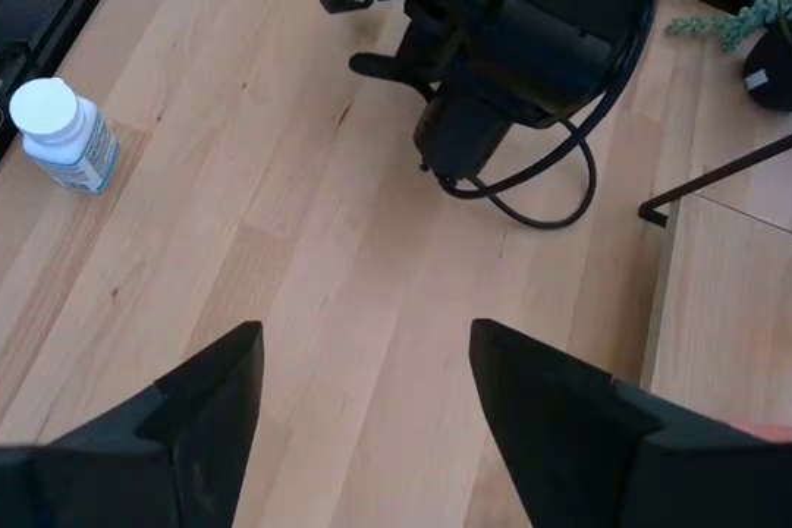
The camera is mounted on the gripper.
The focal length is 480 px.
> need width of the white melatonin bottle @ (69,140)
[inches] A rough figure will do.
2 in
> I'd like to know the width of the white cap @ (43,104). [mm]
40 mm
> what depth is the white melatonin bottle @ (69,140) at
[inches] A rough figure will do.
12 in
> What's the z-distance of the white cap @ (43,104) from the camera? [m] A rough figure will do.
0.30 m
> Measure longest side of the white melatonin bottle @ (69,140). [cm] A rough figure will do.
8 cm
